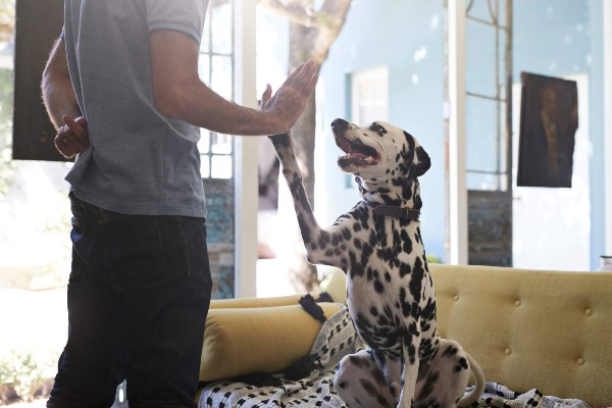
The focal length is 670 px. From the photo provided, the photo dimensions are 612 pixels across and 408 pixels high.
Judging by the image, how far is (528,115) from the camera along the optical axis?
4.41m

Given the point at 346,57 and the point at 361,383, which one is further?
the point at 346,57

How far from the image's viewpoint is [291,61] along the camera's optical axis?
636 centimetres

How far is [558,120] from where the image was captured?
4578 millimetres

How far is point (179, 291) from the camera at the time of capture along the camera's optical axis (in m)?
1.17

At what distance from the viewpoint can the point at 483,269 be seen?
2.67 meters

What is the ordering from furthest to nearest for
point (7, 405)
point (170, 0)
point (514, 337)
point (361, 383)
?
point (7, 405) > point (514, 337) > point (361, 383) > point (170, 0)

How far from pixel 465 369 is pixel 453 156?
2.82 meters

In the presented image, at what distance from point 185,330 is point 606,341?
1.70m

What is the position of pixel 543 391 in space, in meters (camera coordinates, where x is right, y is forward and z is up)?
(0.85, 2.38, -0.67)

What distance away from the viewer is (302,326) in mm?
2725

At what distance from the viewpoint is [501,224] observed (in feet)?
15.8

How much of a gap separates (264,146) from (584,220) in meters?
3.11

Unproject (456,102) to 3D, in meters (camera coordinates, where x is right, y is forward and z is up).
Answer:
(1.01, 4.45, 0.68)

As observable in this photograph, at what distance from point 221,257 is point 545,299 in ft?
5.30

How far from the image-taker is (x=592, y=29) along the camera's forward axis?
5.52 m

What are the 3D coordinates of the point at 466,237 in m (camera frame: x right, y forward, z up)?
(1.10, 4.55, -0.23)

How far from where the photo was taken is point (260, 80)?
6.15 metres

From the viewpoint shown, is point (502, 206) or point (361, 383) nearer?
point (361, 383)

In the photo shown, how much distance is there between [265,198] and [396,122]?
2.65 meters

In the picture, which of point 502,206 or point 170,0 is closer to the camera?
point 170,0

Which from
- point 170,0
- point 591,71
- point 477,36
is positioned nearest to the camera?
point 170,0

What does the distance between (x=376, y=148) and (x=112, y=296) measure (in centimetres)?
78
